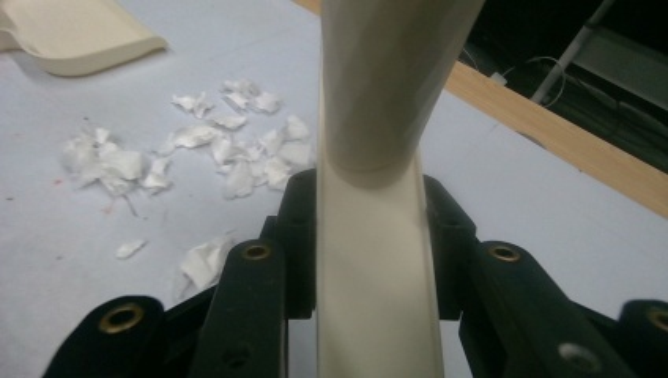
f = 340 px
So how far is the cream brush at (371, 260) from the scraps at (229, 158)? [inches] 7.9 inches
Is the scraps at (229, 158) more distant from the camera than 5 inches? yes
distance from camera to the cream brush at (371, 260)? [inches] 3.2 inches
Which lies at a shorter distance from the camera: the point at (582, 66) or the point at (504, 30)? the point at (582, 66)
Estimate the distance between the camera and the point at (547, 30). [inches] 54.0 inches
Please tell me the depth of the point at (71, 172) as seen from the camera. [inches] 9.1 inches
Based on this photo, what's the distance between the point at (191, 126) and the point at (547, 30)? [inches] 62.5 inches
